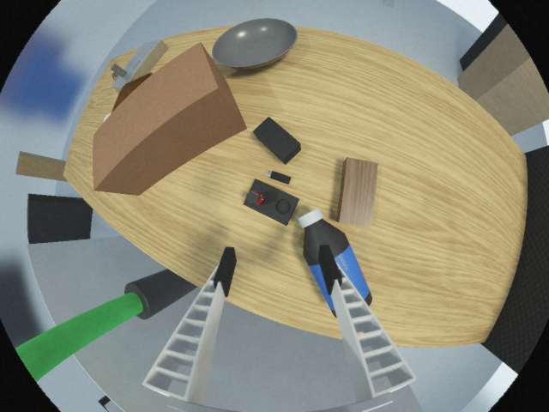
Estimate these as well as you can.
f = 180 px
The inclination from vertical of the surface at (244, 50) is 88°.
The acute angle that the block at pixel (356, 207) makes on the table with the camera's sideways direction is 81°.
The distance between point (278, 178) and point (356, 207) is 11.3 centimeters.
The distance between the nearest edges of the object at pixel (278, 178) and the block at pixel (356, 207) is 7.2 centimeters.
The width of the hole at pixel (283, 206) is 2.0 centimeters.
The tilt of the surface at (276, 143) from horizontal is 0°.
